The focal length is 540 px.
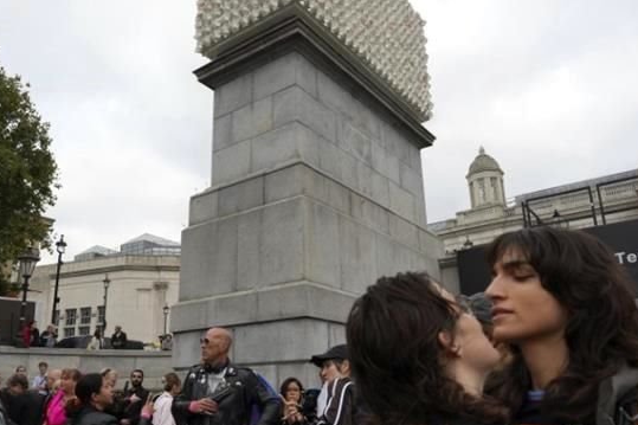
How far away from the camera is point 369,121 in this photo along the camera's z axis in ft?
36.6

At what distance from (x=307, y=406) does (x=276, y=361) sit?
1785 mm

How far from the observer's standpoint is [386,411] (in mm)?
1897

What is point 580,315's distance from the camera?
5.37 ft

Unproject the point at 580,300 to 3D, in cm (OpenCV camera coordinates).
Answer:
(76, 26, 164)

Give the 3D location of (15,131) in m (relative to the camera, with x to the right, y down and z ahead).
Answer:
(-15.36, -4.07, 26.40)

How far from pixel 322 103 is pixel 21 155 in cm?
2225

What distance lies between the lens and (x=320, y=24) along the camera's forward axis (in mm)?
10015

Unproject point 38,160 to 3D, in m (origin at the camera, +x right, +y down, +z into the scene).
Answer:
(-14.41, -2.67, 26.76)

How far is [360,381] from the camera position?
2.00 m

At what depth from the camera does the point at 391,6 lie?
12.7m

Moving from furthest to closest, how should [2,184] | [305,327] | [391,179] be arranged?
[2,184] → [391,179] → [305,327]

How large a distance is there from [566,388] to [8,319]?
2109 cm

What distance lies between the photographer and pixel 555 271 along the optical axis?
66.3 inches

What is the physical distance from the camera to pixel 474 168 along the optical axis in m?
75.7

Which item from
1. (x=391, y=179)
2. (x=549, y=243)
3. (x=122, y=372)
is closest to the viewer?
(x=549, y=243)

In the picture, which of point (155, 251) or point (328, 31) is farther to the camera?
point (155, 251)

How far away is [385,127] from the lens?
11579mm

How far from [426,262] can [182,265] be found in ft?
16.3

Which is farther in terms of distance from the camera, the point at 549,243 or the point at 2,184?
the point at 2,184

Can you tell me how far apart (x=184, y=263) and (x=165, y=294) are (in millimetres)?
49259

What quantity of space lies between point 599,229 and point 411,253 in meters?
3.36

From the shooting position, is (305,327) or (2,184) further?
(2,184)
